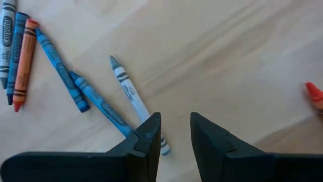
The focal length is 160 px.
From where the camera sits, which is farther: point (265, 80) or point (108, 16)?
point (108, 16)

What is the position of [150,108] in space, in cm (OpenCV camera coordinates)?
(-1.0, 1.4, 13.4)

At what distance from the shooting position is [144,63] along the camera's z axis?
13.3cm

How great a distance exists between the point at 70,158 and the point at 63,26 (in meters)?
0.15

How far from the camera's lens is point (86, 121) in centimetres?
15.0

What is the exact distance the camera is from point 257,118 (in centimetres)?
11.6

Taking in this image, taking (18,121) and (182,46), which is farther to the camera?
(18,121)

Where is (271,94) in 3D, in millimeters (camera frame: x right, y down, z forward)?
(76, 1, 113)

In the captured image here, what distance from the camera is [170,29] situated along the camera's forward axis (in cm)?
12.6

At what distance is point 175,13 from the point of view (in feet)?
0.41

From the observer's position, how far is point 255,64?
0.11 metres

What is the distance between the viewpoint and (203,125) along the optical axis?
83 mm

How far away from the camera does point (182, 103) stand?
128mm

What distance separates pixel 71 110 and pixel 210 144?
0.442ft

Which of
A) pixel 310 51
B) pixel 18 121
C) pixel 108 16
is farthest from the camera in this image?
pixel 18 121

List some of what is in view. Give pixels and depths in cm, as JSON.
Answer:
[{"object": "grey crayon", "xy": [132, 95], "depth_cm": 13.4}, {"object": "orange crayon", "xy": [23, 63], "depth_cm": 15.5}]

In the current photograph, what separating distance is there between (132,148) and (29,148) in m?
0.17

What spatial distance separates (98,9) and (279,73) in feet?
0.49
